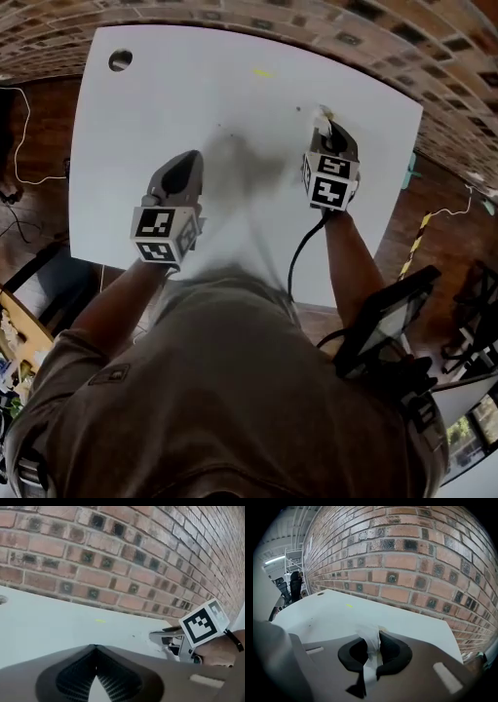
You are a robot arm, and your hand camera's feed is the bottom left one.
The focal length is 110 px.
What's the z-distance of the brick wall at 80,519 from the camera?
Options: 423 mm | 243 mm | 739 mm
243 mm
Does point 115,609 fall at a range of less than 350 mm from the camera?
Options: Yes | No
No
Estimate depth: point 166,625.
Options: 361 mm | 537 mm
537 mm
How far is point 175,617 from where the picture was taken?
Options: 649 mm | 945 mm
649 mm
